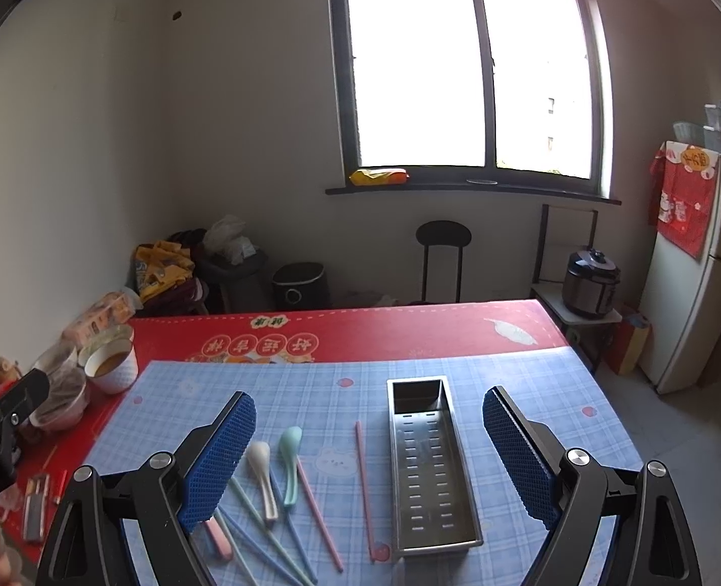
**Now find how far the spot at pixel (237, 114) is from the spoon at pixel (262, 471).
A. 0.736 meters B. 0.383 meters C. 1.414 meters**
C

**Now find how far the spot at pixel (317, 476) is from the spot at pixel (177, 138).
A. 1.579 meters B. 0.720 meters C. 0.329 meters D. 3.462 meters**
A

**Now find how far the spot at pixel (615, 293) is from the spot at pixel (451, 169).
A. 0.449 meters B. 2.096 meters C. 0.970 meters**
C

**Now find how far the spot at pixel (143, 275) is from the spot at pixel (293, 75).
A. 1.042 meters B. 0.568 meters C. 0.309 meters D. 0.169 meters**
A

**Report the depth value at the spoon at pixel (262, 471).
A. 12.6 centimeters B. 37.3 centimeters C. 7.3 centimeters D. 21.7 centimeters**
B

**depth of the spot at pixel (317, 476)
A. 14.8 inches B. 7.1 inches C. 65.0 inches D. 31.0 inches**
A

